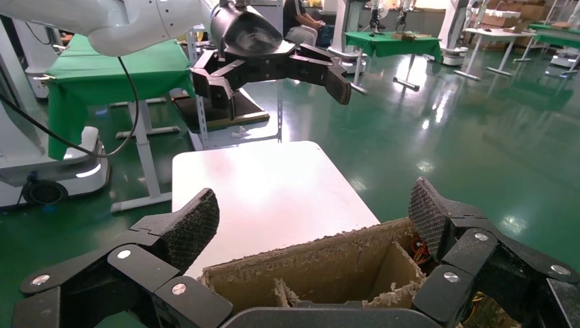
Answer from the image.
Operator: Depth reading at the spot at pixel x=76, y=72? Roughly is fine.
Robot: 4 ft
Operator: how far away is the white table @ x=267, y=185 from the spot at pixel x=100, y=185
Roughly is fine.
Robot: 5 ft
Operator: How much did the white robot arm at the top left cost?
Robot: The photo can't tell me what it cost.
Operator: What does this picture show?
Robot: It shows a workshop with a shiny green floor, seen from between two black gripper fingers, with a worn cardboard box in front, a white tabletop beyond it, another robot arm above and tables with green covers in the background.
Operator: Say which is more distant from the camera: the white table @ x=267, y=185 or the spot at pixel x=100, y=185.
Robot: the spot at pixel x=100, y=185
